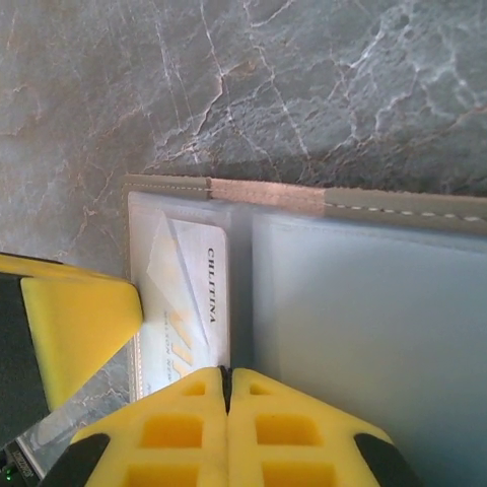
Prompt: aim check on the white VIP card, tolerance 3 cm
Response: yes

